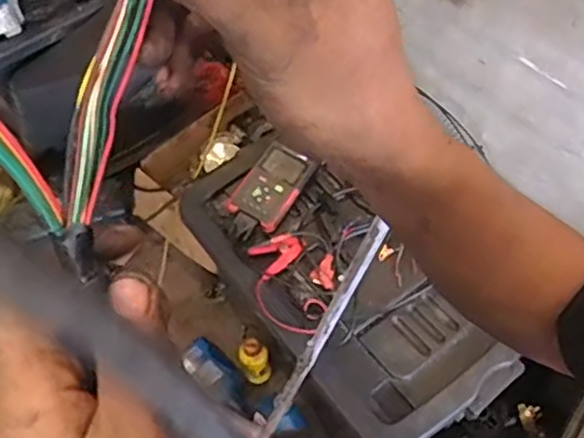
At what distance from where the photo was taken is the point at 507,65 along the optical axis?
1.199 m

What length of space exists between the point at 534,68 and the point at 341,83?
1.075 meters

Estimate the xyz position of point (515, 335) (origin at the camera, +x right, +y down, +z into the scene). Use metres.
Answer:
(0.136, 0.071, 0.368)

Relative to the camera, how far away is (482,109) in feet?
4.344

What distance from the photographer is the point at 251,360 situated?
1.494m

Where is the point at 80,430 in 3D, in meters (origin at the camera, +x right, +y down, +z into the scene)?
(-0.069, 0.070, 0.222)

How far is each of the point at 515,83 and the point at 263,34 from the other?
1.136 metres

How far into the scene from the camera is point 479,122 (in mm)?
1357

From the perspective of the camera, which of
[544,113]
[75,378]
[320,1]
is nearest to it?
[320,1]

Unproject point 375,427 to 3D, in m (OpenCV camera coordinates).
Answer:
(0.145, 0.352, 1.064)

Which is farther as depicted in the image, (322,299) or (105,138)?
(322,299)

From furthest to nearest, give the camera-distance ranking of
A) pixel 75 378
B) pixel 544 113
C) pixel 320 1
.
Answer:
pixel 544 113 > pixel 75 378 > pixel 320 1

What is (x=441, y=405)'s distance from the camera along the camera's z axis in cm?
108.6

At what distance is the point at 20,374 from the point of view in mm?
219

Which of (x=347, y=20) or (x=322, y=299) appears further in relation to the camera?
(x=322, y=299)

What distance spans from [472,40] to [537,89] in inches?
6.73

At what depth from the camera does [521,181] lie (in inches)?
51.96

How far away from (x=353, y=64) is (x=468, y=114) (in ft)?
4.079

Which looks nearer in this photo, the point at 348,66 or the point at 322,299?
the point at 348,66

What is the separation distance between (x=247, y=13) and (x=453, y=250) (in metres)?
0.168

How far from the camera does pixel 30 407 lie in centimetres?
21.6

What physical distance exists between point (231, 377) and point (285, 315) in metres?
0.431

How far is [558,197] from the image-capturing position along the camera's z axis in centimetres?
124.6
